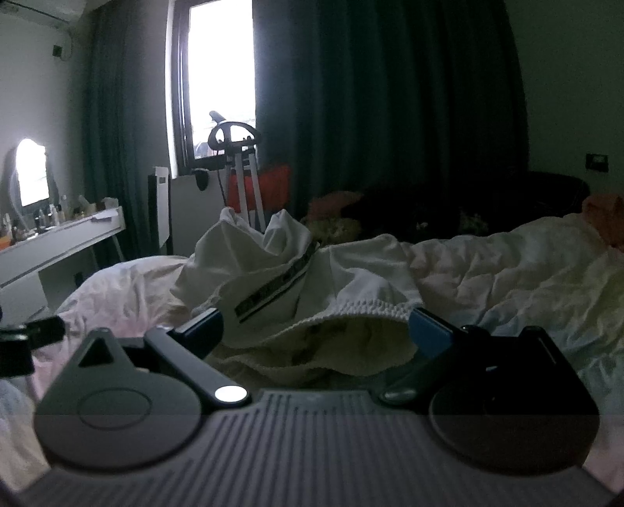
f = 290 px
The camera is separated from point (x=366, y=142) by 170 cm.
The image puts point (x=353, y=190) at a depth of 176 cm.
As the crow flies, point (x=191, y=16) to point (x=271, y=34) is 84 cm.
